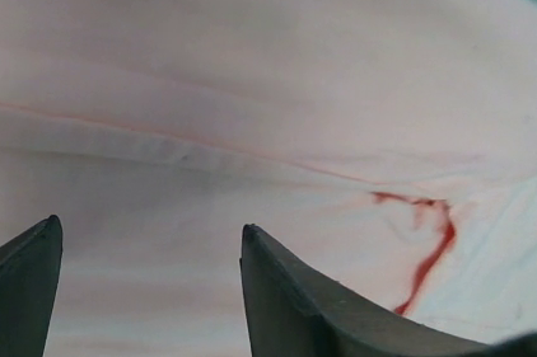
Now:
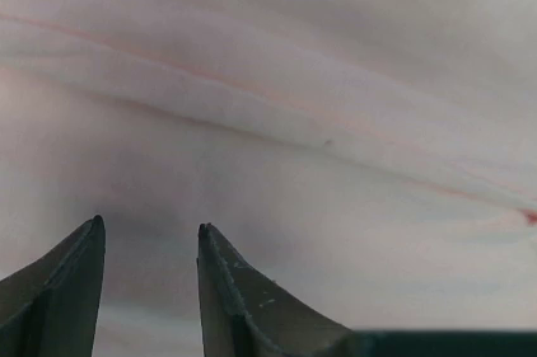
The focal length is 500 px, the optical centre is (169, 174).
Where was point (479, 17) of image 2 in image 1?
[305, 38]
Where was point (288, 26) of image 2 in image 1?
[130, 64]
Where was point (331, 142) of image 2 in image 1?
[187, 158]
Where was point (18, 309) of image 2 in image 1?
on the gripper
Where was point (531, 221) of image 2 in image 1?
[377, 201]
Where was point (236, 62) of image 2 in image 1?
[86, 100]
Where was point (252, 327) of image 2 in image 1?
on the gripper
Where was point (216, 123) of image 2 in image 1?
[77, 154]
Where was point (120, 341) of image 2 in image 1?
hidden
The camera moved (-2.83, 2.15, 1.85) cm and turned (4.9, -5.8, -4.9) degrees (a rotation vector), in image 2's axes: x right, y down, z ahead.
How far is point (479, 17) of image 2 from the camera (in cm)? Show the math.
Match in image 1: (305, 38)
Lens distortion: small
Without the rotation = (305, 38) rotated by (-4.9, 5.8, 4.9) degrees = (368, 94)
Disparity in x = 368 - 479 = -111 px
Pixels from centre = 368 - 169 = 199 px
Depth = (focal length × move right - pixels from centre × move ahead) / disparity = (500 × (-2.83) - 199 × 1.85) / (-111) = (-1415 - 368.15) / (-111) = -1783.15 / (-111) = 16.1 cm
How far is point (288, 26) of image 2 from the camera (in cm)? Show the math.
Match in image 1: (130, 64)
Lens distortion: small
Without the rotation = (130, 64) rotated by (-4.9, 5.8, 4.9) degrees = (188, 108)
Disparity in x = 188 - 288 = -100 px
Pixels from centre = 188 - 169 = 19 px
Depth = (focal length × move right - pixels from centre × move ahead) / disparity = (500 × (-2.83) - 19 × 1.85) / (-100) = (-1415 - 35.15) / (-100) = -1450.15 / (-100) = 14.5 cm
